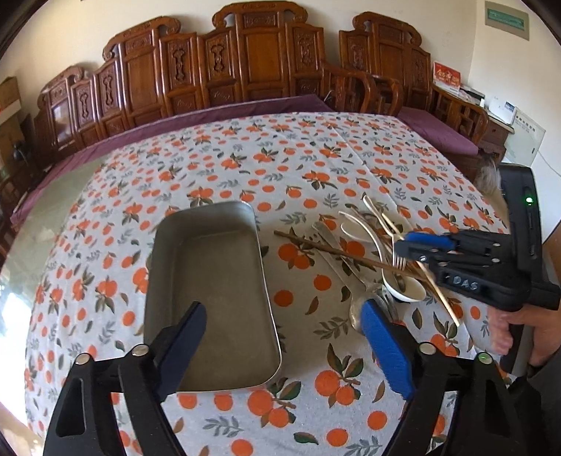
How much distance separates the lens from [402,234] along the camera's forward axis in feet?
0.960

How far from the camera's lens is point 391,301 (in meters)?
0.230

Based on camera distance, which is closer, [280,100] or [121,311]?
[121,311]

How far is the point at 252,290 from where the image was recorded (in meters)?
0.250

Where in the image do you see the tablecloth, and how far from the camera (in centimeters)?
(303, 165), 42.5 centimeters

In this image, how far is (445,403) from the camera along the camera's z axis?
0.455 ft

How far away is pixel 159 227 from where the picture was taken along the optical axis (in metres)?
0.249

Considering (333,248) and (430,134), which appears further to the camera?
(430,134)

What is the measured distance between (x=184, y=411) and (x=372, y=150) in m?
0.576

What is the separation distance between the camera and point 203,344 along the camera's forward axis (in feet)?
0.675

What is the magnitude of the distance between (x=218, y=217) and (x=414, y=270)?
0.264 m

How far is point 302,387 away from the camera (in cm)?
17.7

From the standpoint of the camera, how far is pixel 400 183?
390 mm

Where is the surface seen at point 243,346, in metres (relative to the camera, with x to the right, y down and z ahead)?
(-0.038, 0.119, 0.206)

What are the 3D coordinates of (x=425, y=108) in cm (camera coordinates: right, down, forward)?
(100.6, -86.4, 119.3)

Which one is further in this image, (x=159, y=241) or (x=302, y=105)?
(x=302, y=105)

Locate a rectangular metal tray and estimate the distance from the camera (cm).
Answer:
(211, 283), 25.5 cm

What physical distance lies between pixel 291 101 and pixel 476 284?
1180 millimetres

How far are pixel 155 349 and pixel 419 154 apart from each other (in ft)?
2.051
